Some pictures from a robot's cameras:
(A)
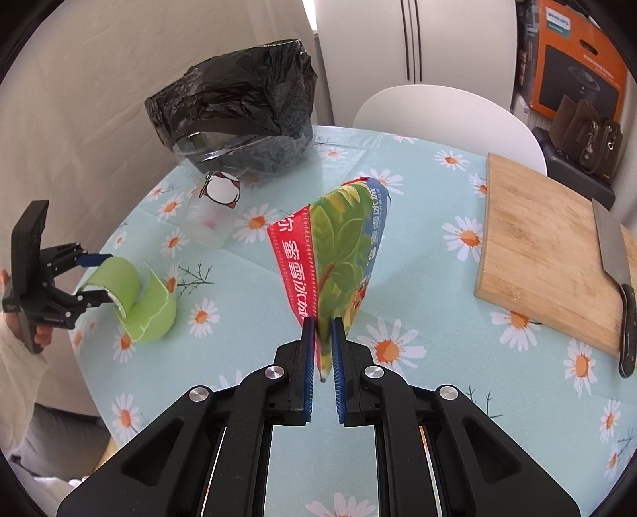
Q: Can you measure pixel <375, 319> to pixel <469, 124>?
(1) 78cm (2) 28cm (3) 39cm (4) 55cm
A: 3
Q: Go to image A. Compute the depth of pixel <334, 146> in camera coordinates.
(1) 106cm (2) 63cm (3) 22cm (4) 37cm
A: 4
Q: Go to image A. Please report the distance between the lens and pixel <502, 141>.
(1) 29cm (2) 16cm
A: 1
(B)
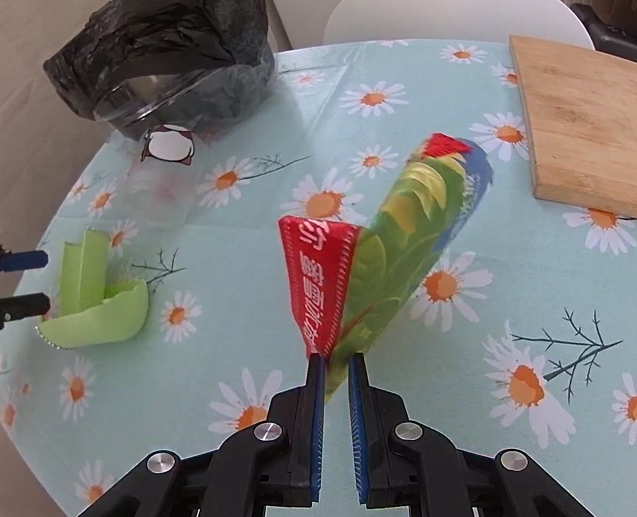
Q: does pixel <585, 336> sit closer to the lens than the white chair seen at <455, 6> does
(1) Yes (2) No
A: 1
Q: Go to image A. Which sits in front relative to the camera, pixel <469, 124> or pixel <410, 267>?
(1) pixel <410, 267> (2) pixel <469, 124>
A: 1
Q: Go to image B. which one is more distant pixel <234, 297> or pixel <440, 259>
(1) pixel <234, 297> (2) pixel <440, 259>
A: 1
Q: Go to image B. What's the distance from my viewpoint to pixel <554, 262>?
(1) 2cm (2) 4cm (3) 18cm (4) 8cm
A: 3
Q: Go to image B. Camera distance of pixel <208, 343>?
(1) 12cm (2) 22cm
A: 2
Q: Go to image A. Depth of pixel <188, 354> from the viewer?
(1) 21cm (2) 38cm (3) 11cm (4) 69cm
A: 1
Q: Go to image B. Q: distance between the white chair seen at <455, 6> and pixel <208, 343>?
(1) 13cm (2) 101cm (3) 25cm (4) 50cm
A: 4
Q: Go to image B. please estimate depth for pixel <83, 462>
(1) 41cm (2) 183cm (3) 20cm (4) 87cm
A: 3
